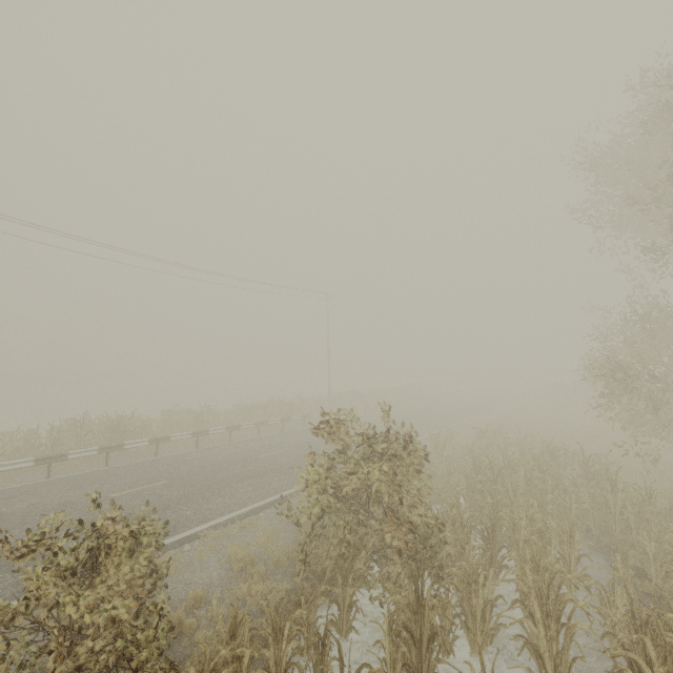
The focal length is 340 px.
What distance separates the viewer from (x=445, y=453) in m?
14.1

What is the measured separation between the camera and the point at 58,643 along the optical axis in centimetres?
348

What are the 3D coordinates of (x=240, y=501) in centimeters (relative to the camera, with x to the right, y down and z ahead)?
(-300, 513, 1048)

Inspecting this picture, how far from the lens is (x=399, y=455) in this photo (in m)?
7.14

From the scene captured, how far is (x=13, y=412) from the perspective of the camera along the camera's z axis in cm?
3084

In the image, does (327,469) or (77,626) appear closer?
(77,626)

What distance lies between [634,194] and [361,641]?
20.4 meters

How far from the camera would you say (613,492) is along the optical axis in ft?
30.6

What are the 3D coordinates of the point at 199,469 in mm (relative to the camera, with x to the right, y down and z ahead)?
(-5343, 5179, 13102)

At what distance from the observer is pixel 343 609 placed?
5.96 meters

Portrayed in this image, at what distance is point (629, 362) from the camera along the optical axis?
12.9 metres

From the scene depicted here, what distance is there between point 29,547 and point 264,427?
1934 cm

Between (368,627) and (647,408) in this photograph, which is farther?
(647,408)

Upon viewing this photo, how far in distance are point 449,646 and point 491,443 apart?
1119cm

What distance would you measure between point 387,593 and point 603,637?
3740 millimetres

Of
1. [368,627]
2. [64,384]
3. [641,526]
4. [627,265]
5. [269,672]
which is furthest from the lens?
[64,384]

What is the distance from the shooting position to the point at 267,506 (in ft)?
34.2

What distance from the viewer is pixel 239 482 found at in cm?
1195

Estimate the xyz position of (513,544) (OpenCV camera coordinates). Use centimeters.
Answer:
(428, 502, 813)

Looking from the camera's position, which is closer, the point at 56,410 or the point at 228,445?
the point at 228,445

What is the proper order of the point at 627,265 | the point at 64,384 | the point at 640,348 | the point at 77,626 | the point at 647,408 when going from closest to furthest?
the point at 77,626, the point at 647,408, the point at 640,348, the point at 627,265, the point at 64,384
